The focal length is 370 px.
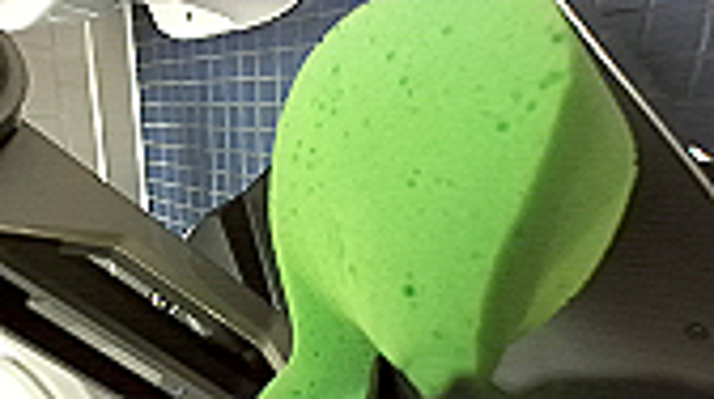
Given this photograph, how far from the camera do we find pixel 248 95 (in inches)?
31.49

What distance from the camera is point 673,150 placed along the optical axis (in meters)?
0.21

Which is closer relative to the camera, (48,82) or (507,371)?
(507,371)

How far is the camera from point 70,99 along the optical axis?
0.95m

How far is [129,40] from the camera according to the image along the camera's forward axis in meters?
1.03

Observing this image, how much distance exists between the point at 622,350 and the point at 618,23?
40.1cm

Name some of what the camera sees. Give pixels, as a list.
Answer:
- bright green sponge (448, 201)

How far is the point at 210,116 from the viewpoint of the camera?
0.88 m

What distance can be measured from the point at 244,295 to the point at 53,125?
3.149 feet

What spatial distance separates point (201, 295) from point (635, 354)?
0.28 metres

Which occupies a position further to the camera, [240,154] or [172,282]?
[240,154]

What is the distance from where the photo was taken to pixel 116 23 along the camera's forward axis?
3.334 feet

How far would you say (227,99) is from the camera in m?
0.84

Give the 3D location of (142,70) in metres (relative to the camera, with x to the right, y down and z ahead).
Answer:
(-0.565, -0.368, 1.021)

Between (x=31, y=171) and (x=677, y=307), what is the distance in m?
0.39

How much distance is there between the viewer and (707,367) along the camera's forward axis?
0.690 feet

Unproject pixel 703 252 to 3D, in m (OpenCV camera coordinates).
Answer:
(0.200, 0.028, 0.206)
